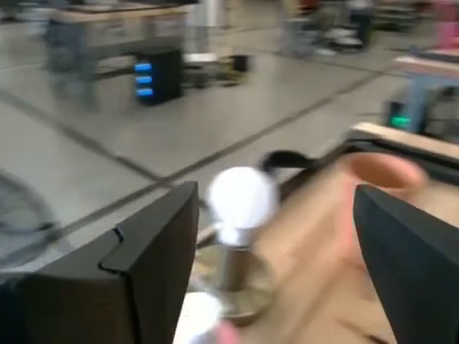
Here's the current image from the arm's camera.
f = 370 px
Lining up with the white cap at (x=200, y=317) — what's the left/right and up/down move for the gripper? left 33 mm / down 90 mm
How far does the TCP still need to travel forward to reach the level of the white cap at (x=200, y=317)? 46 mm
